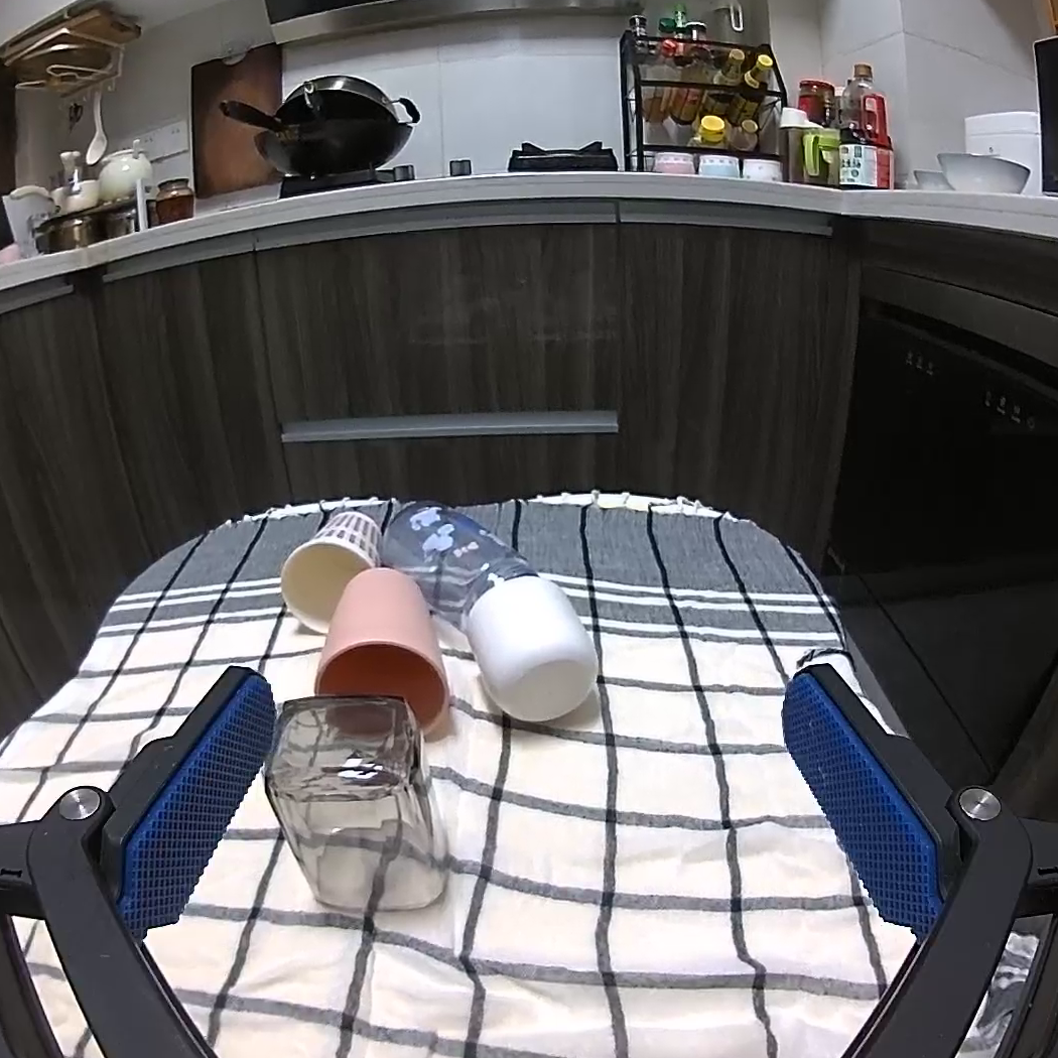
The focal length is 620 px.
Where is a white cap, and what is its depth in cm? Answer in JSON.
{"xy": [508, 619], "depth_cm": 34.8}
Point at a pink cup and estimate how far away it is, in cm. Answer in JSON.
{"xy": [382, 644], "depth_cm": 31.0}
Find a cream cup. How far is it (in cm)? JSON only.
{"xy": [326, 573], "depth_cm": 42.1}
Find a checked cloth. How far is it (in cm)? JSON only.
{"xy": [621, 891], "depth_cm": 24.2}
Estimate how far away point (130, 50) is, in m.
1.12
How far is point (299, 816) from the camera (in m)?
0.20
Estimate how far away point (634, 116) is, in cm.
120.8
